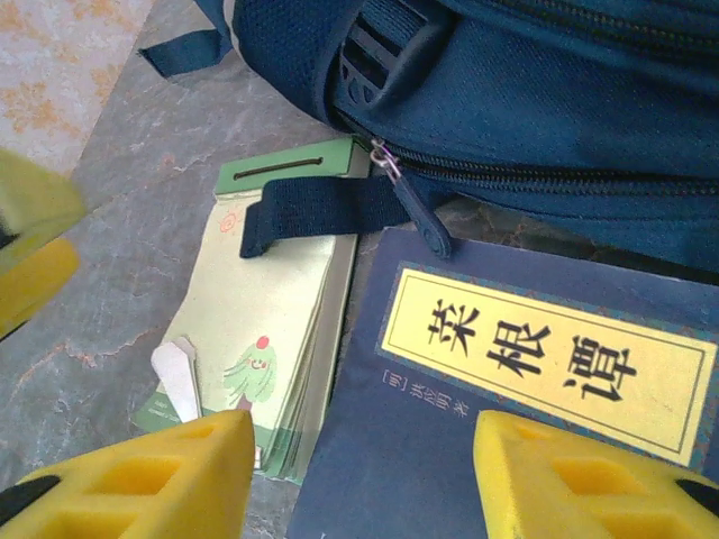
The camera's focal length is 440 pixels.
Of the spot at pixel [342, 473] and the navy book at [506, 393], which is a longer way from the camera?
spot at pixel [342, 473]

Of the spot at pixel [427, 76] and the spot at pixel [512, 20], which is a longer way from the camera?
spot at pixel [427, 76]

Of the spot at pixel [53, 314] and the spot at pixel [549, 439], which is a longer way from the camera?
spot at pixel [53, 314]

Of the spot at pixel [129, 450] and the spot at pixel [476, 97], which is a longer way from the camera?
spot at pixel [476, 97]

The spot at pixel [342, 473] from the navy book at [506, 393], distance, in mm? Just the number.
66

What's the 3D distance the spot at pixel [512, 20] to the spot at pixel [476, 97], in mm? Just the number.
21

